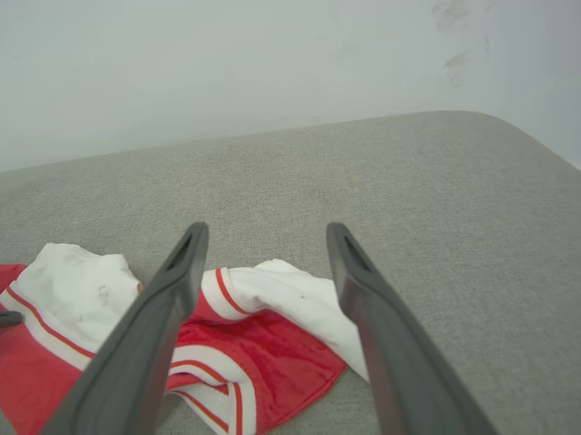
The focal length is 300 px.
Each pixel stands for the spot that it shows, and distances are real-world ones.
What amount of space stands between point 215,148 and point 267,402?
35.2cm

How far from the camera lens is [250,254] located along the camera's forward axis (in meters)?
0.258

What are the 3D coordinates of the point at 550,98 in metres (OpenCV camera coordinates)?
(0.556, -0.255, 0.653)

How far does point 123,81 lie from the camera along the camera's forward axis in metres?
0.562

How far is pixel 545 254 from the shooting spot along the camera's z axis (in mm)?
246

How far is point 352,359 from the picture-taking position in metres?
0.177

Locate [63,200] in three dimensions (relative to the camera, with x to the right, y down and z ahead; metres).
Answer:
(-0.293, -0.022, 0.352)

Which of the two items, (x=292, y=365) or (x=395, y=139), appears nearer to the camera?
(x=292, y=365)

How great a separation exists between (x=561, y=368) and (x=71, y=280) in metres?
0.331

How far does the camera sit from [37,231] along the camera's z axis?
0.309 metres

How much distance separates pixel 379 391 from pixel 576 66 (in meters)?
0.856

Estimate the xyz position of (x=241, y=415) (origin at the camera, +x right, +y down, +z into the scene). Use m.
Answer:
(-0.029, 0.117, 0.170)

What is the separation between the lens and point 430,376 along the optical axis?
0.064 m

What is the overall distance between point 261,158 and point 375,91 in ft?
1.190

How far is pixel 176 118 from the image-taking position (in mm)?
618

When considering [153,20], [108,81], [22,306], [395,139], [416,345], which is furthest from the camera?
[108,81]

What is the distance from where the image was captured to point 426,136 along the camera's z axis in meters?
0.401

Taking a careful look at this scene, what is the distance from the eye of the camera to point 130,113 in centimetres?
60.3

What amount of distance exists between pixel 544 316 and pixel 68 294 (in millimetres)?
332

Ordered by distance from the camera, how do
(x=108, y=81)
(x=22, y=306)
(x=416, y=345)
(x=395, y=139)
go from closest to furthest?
(x=416, y=345), (x=22, y=306), (x=395, y=139), (x=108, y=81)

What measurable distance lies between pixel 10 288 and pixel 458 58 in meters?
0.763

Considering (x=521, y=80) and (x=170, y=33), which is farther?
(x=521, y=80)

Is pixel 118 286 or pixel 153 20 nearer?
pixel 118 286
